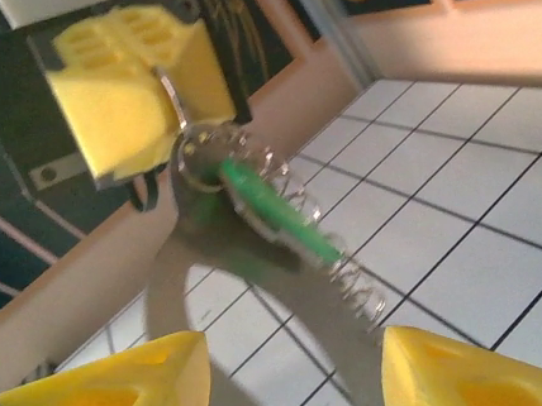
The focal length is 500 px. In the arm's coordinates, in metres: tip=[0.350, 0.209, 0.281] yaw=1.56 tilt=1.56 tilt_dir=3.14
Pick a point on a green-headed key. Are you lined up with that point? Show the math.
Green-headed key: at (279, 210)
Going straight down, the gripper lands: below the picture
Error right in the picture ≈ -0.004 m
Error up in the picture ≈ 0.054 m
Picture right, in the arm's axes = (cos(yaw), sin(yaw)) = (cos(1.56), sin(1.56)) = (0.011, 1.000)
Picture up, in the arm's axes = (-sin(yaw), cos(yaw)) = (-1.000, 0.011)
Move = error right * picture right + error up * picture up = -0.004 * (0.011, 1.000) + 0.054 * (-1.000, 0.011) = (-0.054, -0.003) m
Goal = tip + move = (0.350, 0.209) + (-0.054, -0.003) = (0.296, 0.206) m
Length of the move = sqrt((-0.054)^2 + (-0.003)^2) = 0.054 m
Lined up (within 0.02 m)? 0.054 >= 0.02, so no
